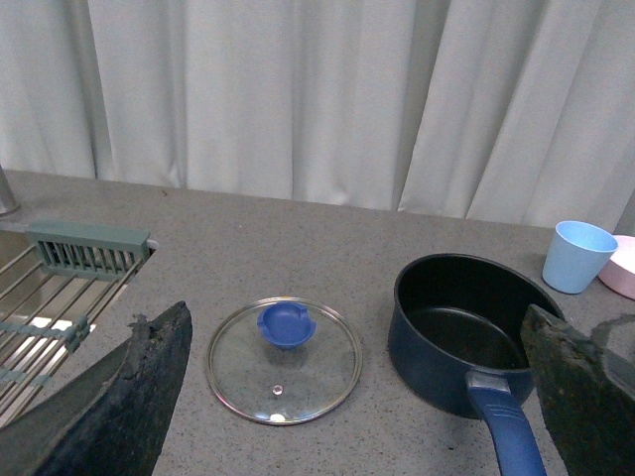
A vertical partition drawn in the image halfway between the light blue cup and the lid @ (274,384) splits the picture in two. Which part holds the light blue cup: right or left?
A) right B) left
A
If someone behind the camera can't find the light blue cup, should I say check to the right or left of the lid?
A) left B) right
B
If you crop this photo a little at a time from the top edge, which of the lid or the light blue cup gets cut off first?
A) the lid B) the light blue cup
B
